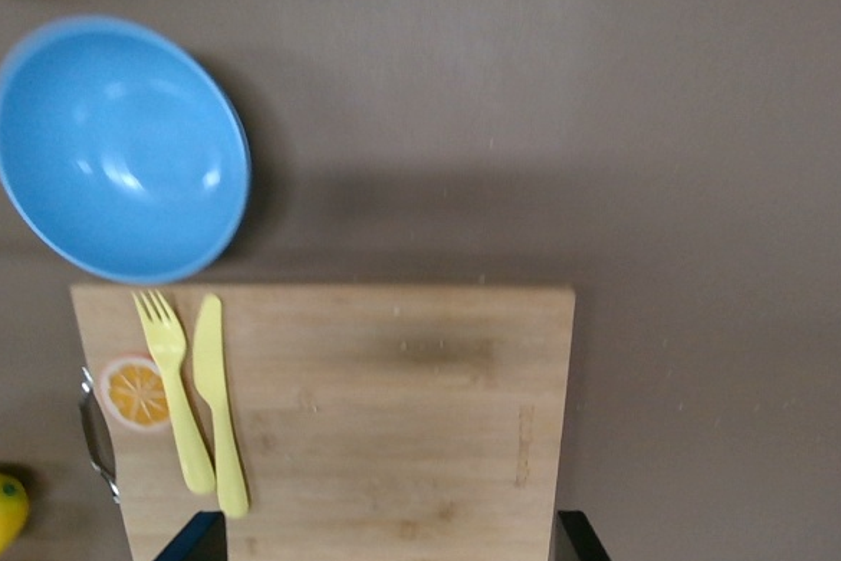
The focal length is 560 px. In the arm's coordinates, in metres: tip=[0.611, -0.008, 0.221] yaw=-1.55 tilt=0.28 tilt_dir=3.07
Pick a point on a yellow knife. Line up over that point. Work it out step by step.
Yellow knife: pixel (222, 406)
Going straight down, the gripper lands at: (418, 292)
Error right in the picture ≈ -0.140 m
Error up in the picture ≈ -0.080 m
Picture right, in the arm's axes = (cos(yaw), sin(yaw)) = (cos(-1.55), sin(-1.55)) = (0.021, -1.000)
Picture up, in the arm's axes = (-sin(yaw), cos(yaw)) = (1.000, 0.021)
Move = error right × picture right + error up × picture up = -0.140 × (0.021, -1.000) + (-0.080) × (1.000, 0.021) = (-0.083, 0.138) m
Target = tip + move = (0.611, -0.008) + (-0.083, 0.138) = (0.528, 0.130) m
Distance to move = √((-0.083)² + 0.138²) = 0.161 m
Lined up before the move (within 0.02 m)? 0.161 ≥ 0.02, so no
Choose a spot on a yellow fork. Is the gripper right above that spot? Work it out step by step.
Yellow fork: pixel (173, 391)
Going straight down, the gripper lands at: (418, 292)
Error right in the picture ≈ -0.169 m
Error up in the picture ≈ -0.065 m
Picture right, in the arm's axes = (cos(yaw), sin(yaw)) = (cos(-1.55), sin(-1.55)) = (0.021, -1.000)
Picture up, in the arm's axes = (-sin(yaw), cos(yaw)) = (1.000, 0.021)
Move = error right × picture right + error up × picture up = -0.169 × (0.021, -1.000) + (-0.065) × (1.000, 0.021) = (-0.069, 0.168) m
Target = tip + move = (0.611, -0.008) + (-0.069, 0.168) = (0.542, 0.160) m
Distance to move = √((-0.069)² + 0.168²) = 0.182 m
Lined up (within 0.02 m)? 0.182 ≥ 0.02, so no
